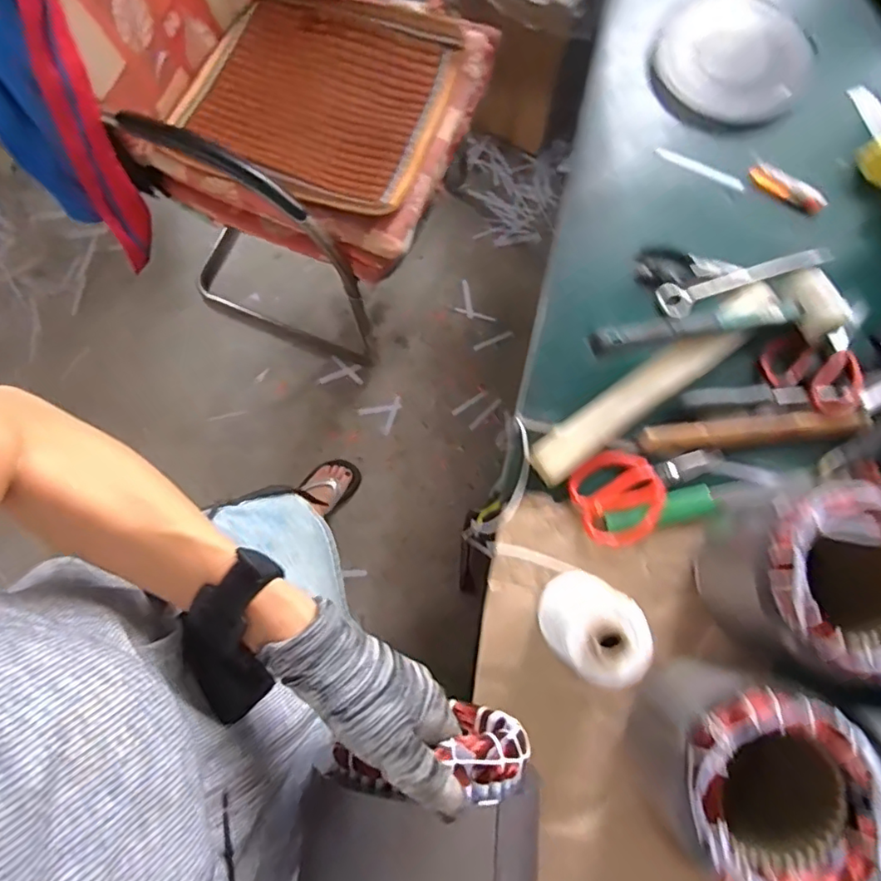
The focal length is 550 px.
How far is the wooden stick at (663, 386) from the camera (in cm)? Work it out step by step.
Edges: (536, 470), (773, 292)
Physical size: about 32.8 cm
Apparent size = sqrt((773 - 536)^2 + (470 - 292)^2) = 296 px
Depth = focal length * physical size / apparent size = 550 * 32.8 / 296 = 60.9 cm
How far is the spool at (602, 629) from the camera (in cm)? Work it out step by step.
Edges: (540, 596), (650, 667)
Physical size: about 11.7 cm
Apparent size = sqrt((650 - 540)^2 + (667 - 596)^2) = 131 px
Depth = focal length * physical size / apparent size = 550 * 11.7 / 131 = 49.1 cm
